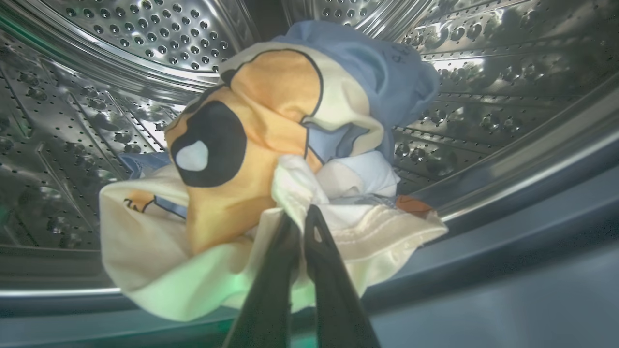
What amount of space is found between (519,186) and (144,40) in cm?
37.8

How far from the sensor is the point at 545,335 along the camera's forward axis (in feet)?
0.27

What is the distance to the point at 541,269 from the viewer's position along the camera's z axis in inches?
3.58

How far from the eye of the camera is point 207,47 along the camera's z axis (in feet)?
0.95

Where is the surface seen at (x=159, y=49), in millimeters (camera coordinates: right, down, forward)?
(-183, -167, 284)

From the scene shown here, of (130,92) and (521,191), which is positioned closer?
(521,191)

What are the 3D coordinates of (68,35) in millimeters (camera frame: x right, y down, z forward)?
(-258, -163, 238)

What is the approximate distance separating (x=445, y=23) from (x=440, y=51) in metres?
0.03

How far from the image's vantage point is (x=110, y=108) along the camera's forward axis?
258mm

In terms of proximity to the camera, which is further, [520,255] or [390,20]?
[390,20]

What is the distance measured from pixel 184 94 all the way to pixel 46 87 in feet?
0.44

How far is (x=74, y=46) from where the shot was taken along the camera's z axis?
241mm

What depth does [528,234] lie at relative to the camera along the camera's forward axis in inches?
3.95

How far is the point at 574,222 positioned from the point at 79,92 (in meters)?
0.40

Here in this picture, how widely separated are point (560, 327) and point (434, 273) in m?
0.05

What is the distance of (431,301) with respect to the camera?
0.11 m

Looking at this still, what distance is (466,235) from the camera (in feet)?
0.38

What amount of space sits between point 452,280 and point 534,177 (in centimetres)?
6.5

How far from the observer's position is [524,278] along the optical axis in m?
0.09

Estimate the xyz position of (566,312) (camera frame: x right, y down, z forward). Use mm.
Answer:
(95, 47, 82)
